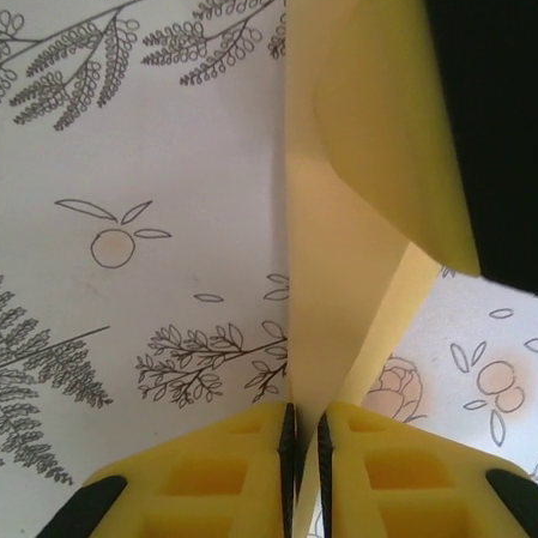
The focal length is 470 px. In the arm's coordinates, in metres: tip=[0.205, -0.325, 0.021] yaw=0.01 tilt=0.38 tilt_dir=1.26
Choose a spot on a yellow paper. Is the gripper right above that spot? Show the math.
Yellow paper: at (361, 280)
Spot straight below the gripper: (305, 419)
Offset right in the image ≈ 0.011 m
Offset up in the image ≈ 0.028 m
Image right, in the arm's axes = (cos(yaw), sin(yaw)) = (cos(0.01), sin(0.01)) = (1.000, 0.010)
Image up, in the arm's axes = (-sin(yaw), cos(yaw)) = (-0.010, 1.000)
Move = offset right * image right + offset up * image up = 0.011 * (1.000, 0.010) + 0.028 * (-0.010, 1.000) = (0.011, 0.028) m
Goal = tip + move = (0.205, -0.325) + (0.011, 0.028) = (0.216, -0.297) m
Distance to move = sqrt(0.011^2 + 0.028^2) = 0.030 m
Lined up (within 0.02 m)? 0.030 >= 0.02, so no
